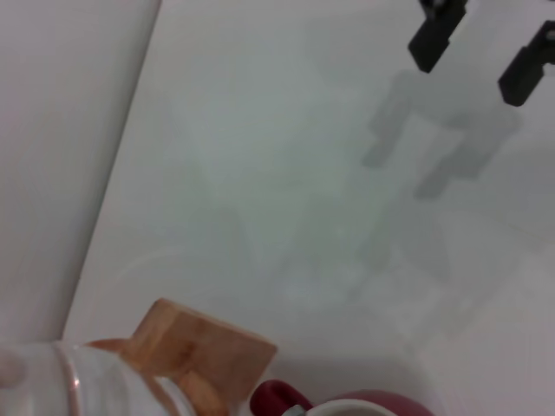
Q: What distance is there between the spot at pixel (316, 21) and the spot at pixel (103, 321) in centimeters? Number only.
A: 29.6
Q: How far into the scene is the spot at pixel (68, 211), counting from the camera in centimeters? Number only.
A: 43.2
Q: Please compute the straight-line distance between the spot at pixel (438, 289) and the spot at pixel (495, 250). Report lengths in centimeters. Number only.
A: 4.2
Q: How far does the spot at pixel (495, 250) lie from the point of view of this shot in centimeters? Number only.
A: 32.8
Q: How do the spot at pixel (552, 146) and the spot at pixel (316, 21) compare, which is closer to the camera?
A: spot at pixel (552, 146)
